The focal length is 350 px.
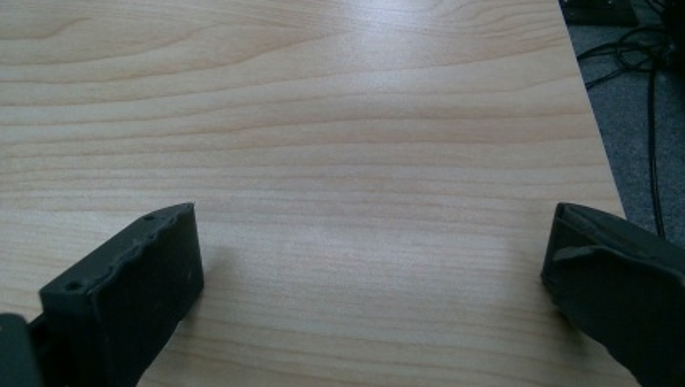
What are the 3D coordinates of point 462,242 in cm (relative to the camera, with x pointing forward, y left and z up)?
(11.7, -4.0, -1.7)

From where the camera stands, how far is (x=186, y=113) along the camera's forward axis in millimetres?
141

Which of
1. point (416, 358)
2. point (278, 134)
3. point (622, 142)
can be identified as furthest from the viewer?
point (622, 142)

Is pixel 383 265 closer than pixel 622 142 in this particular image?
Yes

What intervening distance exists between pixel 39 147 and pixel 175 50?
6.6 cm

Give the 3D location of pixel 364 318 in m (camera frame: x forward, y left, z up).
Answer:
(0.107, -0.007, -0.038)

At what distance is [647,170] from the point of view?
31.63 inches

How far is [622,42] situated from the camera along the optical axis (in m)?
0.867

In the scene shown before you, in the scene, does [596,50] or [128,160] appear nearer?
[128,160]

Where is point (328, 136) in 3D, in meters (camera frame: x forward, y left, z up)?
(0.136, 0.005, 0.022)

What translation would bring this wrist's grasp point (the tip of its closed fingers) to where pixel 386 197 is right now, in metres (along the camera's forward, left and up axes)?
(0.012, -0.007, 0.005)

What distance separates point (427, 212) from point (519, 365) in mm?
53

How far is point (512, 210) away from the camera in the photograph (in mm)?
122

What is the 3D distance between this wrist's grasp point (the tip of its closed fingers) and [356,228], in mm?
9

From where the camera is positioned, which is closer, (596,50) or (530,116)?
(530,116)

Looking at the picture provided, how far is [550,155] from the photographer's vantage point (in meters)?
0.131

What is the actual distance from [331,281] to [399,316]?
23 mm

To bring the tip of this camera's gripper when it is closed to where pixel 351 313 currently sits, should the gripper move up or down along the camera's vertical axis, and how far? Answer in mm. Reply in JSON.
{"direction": "down", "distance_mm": 30}

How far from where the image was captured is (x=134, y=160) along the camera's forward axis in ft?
0.427

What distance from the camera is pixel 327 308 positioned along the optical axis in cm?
10.8

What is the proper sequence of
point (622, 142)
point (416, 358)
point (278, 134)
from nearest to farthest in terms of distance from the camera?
point (416, 358), point (278, 134), point (622, 142)

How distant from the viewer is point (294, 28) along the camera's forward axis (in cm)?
16.5

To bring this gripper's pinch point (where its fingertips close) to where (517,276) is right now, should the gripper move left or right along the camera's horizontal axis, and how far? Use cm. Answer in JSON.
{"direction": "right", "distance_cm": 4.8}

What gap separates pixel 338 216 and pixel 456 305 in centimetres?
4.7

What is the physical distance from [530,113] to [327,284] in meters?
0.105

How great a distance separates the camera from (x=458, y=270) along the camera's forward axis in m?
0.113

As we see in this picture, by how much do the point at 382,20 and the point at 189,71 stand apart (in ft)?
0.301
